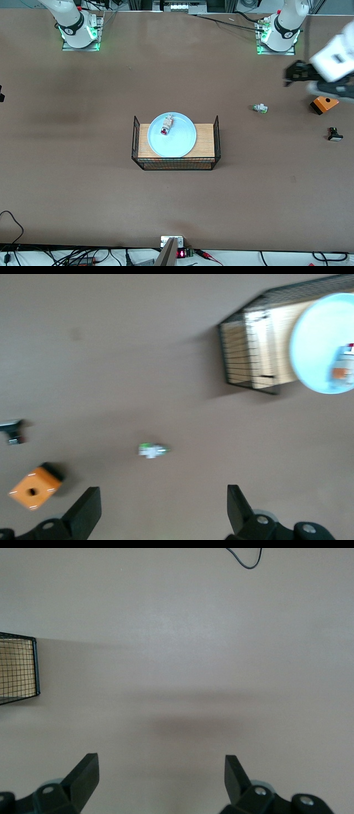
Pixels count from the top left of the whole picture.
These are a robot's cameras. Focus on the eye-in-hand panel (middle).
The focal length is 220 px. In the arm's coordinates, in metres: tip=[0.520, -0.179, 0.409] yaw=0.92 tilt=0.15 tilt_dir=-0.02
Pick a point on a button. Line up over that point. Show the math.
Button: pixel (342, 369)
Spot straight below the gripper: (160, 400)
Offset right in the picture ≈ 0.349 m
Offset up in the picture ≈ 0.080 m
Picture right, in the arm's axes = (cos(yaw), sin(yaw)) = (cos(0.92), sin(0.92)) = (0.606, 0.796)
Picture up, in the arm's axes = (-sin(yaw), cos(yaw)) = (-0.796, 0.606)
Move = offset right × picture right + offset up × picture up = 0.349 × (0.606, 0.796) + 0.080 × (-0.796, 0.606) = (0.148, 0.326) m
Target = tip + move = (0.520, -0.179) + (0.148, 0.326) = (0.668, 0.147) m
Length of the move = √(0.148² + 0.326²) = 0.358 m
Lined up already (within 0.02 m)? 0.358 ≥ 0.02, so no
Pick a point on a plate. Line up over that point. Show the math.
Plate: pixel (317, 345)
Spot straight below the gripper: (160, 400)
Offset right in the picture ≈ 0.307 m
Offset up in the picture ≈ 0.124 m
Picture right, in the arm's axes = (cos(yaw), sin(yaw)) = (cos(0.92), sin(0.92)) = (0.606, 0.796)
Picture up, in the arm's axes = (-sin(yaw), cos(yaw)) = (-0.796, 0.606)
Move = offset right × picture right + offset up × picture up = 0.307 × (0.606, 0.796) + 0.124 × (-0.796, 0.606) = (0.087, 0.320) m
Target = tip + move = (0.520, -0.179) + (0.087, 0.320) = (0.607, 0.141) m
Length of the move = √(0.087² + 0.320²) = 0.332 m
Lined up already (within 0.02 m)? 0.332 ≥ 0.02, so no
